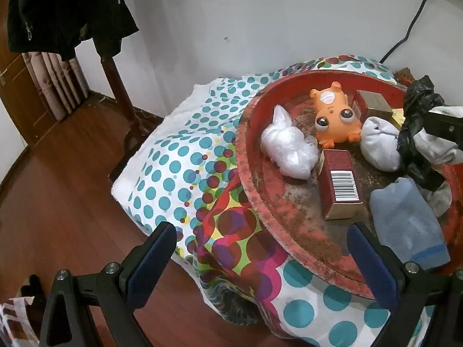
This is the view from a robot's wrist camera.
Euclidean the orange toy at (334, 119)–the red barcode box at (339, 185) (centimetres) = 8.3
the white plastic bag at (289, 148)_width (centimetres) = 4.2
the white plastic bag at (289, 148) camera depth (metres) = 0.195
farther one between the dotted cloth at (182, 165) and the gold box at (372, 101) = dotted cloth
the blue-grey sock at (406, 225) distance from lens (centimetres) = 14.1
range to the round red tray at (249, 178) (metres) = 0.167
